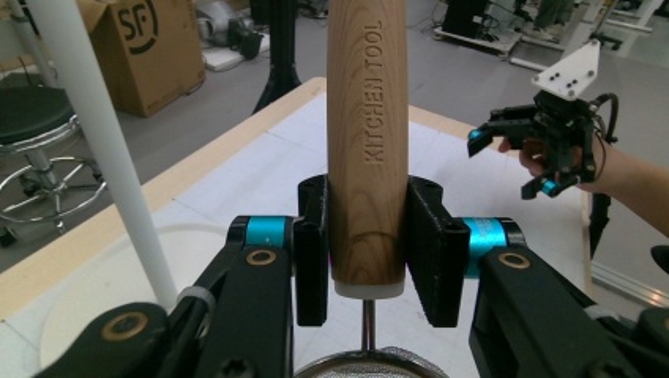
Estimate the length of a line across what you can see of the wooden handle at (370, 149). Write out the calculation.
Physical size ≈ 2.3 cm
Edge pixels: (328, 149), (407, 149)
Size in pixels = 407 - 328 = 79 px
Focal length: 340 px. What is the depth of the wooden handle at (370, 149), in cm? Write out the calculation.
Distance from the camera = focal length * physical size / size in pixels = 340 * 2.3 / 79 = 9.9 cm
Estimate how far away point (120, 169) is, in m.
0.22
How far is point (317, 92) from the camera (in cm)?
75.7
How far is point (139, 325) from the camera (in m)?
0.06
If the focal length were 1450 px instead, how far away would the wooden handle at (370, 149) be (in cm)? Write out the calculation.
Distance from the camera = focal length * physical size / size in pixels = 1450 * 2.3 / 79 = 42.2 cm
